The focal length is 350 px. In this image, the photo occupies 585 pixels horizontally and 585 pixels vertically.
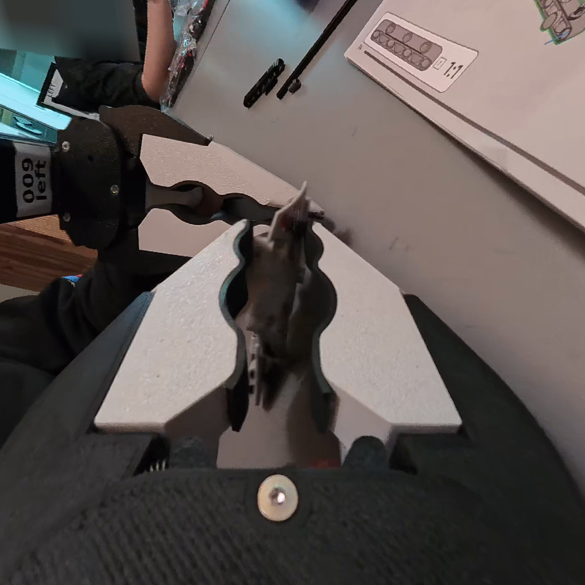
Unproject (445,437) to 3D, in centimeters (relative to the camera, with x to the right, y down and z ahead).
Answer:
(2.7, 2.5, 6.6)

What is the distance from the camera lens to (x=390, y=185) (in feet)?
0.483

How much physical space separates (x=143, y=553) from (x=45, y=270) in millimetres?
879

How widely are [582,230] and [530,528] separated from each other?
0.220 feet

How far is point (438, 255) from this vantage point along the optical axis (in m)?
0.122

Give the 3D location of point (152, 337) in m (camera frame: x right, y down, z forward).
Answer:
(-0.032, 0.009, 0.080)

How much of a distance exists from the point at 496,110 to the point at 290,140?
0.144 metres

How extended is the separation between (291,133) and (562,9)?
154 millimetres

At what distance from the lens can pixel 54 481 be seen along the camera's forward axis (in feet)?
0.187

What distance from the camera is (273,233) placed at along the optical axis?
132 millimetres

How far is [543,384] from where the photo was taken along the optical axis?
0.093 metres

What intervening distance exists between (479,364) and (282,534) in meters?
0.053

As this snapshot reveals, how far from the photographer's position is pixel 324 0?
239mm

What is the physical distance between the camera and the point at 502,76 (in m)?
0.111

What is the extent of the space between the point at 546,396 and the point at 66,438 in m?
0.105

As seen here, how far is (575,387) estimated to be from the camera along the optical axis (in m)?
0.088

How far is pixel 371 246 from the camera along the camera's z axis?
0.148 meters

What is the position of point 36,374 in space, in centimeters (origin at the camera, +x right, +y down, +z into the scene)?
(-24.5, 7.4, 33.2)
